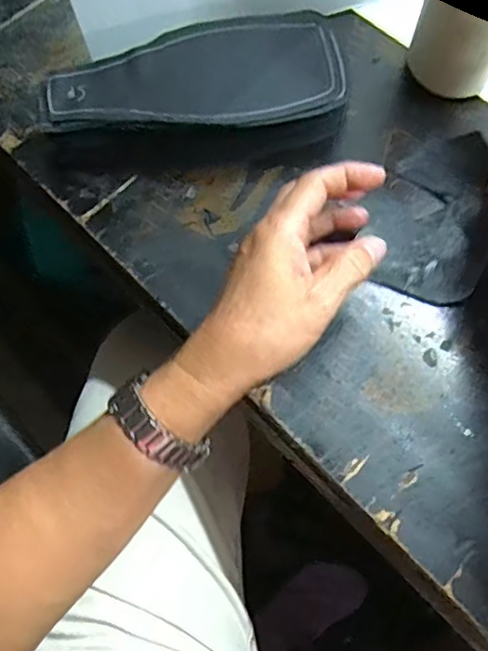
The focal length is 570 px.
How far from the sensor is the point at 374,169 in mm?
320

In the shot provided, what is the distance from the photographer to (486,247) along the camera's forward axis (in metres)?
0.361

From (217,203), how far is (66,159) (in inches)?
4.14

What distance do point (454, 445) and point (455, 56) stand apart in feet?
0.817

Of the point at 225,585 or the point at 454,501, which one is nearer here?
the point at 454,501

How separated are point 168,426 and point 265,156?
0.197 metres

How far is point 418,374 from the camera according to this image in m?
0.341

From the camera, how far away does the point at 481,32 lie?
1.179 ft

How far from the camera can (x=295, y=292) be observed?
0.280 meters

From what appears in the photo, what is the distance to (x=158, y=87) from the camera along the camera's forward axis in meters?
0.366

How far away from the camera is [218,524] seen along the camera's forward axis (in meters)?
0.448

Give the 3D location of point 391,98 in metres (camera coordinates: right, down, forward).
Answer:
(0.108, -0.165, 0.416)

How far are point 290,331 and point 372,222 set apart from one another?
0.418ft

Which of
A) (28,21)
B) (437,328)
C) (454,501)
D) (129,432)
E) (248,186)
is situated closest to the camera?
(129,432)

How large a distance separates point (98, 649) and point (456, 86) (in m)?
0.455

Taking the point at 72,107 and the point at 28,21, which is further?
the point at 28,21

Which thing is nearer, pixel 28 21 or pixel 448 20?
pixel 448 20

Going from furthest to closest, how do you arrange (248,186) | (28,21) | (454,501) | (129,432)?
(28,21)
(248,186)
(454,501)
(129,432)

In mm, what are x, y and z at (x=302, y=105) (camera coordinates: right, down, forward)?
(37, -137, 356)

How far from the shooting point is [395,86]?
418mm

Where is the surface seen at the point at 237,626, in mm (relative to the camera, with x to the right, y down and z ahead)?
(-5, 231, 433)

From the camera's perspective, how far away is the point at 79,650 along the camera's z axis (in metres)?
0.385

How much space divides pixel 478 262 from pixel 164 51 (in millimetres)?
239
